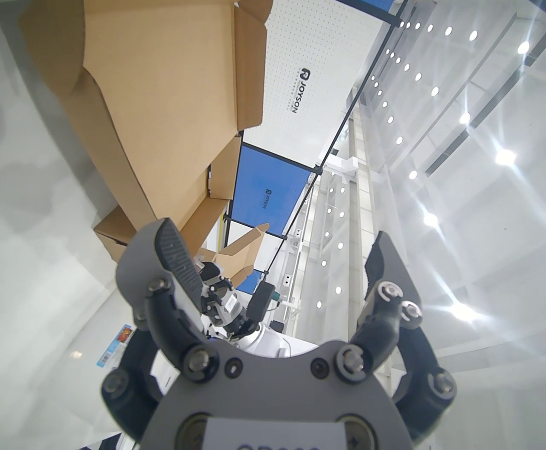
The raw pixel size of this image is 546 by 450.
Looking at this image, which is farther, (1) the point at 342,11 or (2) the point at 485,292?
(2) the point at 485,292

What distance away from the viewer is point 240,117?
1.279 ft

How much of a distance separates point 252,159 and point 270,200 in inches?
24.70

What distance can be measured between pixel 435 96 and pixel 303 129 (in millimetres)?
4368

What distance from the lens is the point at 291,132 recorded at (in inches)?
86.64

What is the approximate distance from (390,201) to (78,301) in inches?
224.65

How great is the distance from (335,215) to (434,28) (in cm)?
530.6

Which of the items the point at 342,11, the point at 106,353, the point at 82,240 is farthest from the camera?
the point at 342,11

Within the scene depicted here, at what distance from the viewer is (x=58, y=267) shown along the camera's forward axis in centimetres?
21.9

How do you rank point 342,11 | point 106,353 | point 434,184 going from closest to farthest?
1. point 106,353
2. point 342,11
3. point 434,184

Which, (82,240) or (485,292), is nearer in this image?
(82,240)

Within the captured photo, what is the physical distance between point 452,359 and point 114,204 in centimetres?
455.9

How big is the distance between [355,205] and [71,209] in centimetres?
617.3

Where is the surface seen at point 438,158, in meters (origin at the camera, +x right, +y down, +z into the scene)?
(3.380, -1.400, 4.077)

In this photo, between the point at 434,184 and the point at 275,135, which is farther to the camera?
the point at 434,184

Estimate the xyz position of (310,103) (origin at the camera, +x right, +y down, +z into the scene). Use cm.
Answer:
(34.0, -119.4, 196.6)

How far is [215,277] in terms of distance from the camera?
42.9cm

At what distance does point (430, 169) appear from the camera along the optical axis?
4.253 meters

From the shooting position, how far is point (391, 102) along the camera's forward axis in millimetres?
5608

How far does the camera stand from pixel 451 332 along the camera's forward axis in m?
3.160

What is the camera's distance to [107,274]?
0.304m

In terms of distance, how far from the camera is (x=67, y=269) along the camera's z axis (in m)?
0.232

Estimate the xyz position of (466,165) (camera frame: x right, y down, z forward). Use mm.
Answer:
(3425, -1082, 3463)
